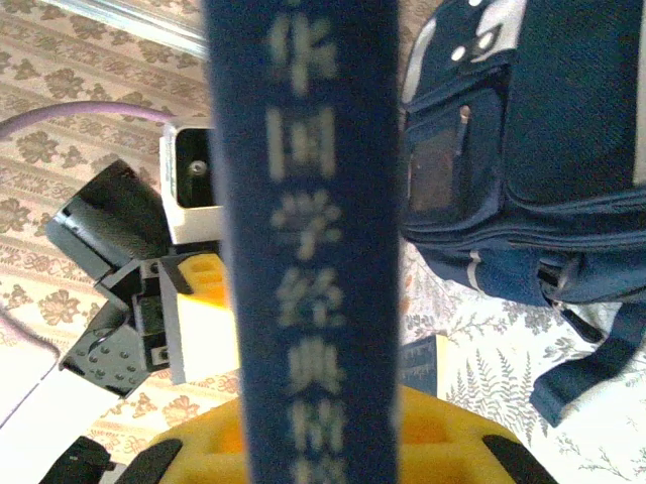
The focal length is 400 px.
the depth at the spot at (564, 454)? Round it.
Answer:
29 cm
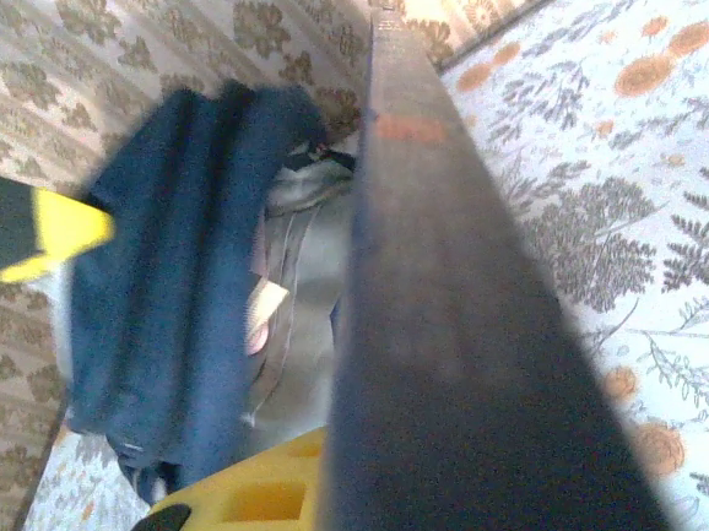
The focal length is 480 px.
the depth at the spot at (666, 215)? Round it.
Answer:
31 cm
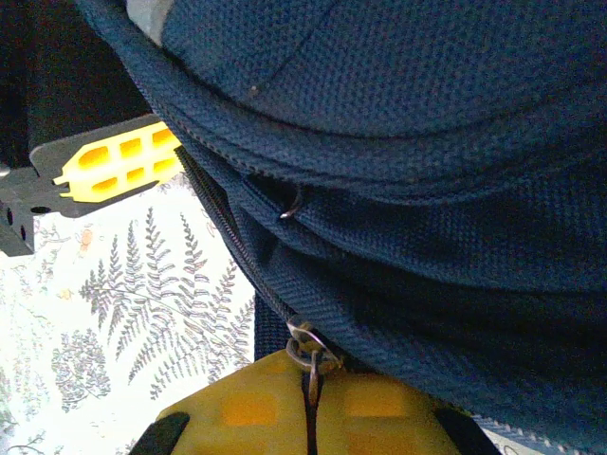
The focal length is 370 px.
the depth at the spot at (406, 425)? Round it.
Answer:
6 cm
